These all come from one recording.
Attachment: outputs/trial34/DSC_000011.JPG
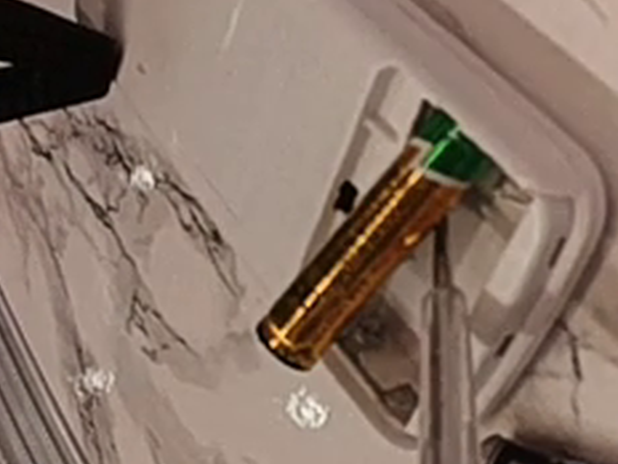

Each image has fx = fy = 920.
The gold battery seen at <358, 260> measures 1.0 centimeters across.
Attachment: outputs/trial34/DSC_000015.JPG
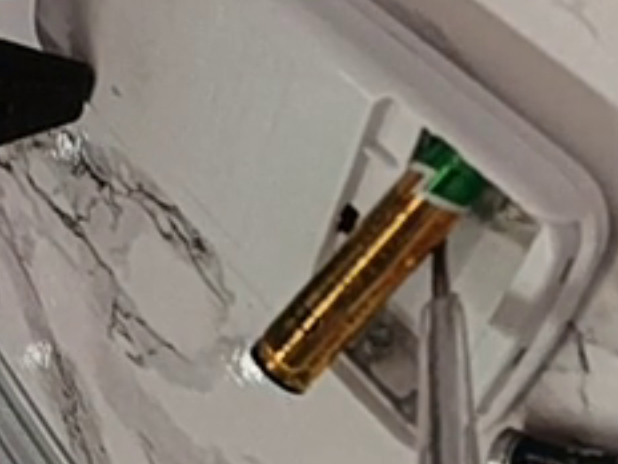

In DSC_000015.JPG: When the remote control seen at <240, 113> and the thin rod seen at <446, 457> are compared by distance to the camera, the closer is the thin rod.
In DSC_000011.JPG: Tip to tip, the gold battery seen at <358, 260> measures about 4.1 centimeters.
